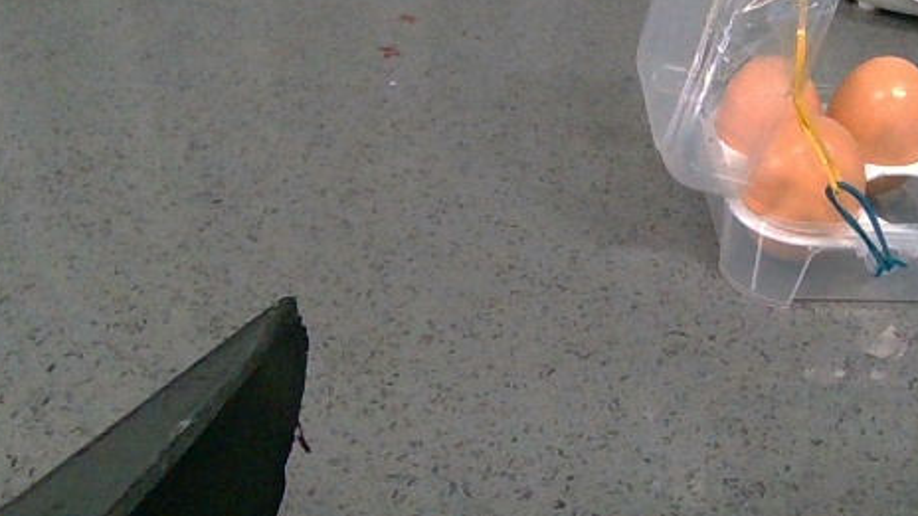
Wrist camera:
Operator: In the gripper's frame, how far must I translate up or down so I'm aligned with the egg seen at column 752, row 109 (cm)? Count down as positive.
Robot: 3.6
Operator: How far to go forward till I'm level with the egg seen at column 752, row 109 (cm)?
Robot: 13.7
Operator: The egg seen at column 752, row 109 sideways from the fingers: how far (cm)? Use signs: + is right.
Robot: 5.0
